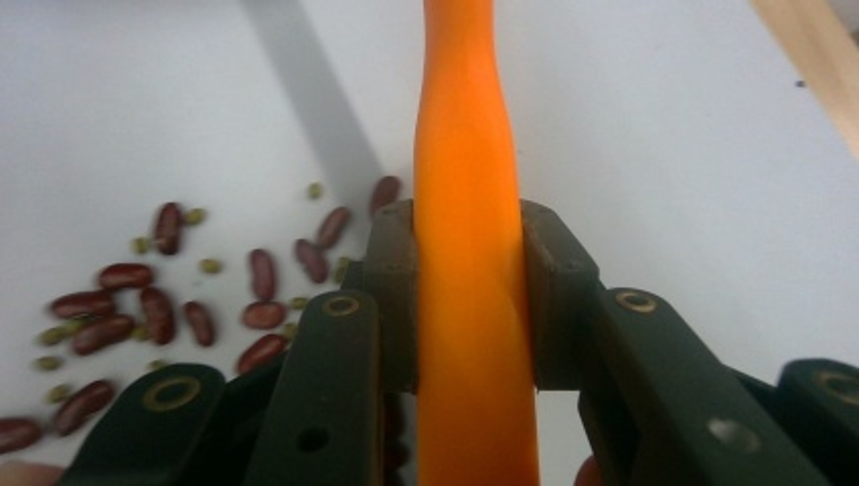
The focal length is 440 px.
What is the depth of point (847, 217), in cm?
20.8
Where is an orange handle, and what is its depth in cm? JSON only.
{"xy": [475, 391], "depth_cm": 7.7}
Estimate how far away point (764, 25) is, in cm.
23.0
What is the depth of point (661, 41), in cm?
20.6
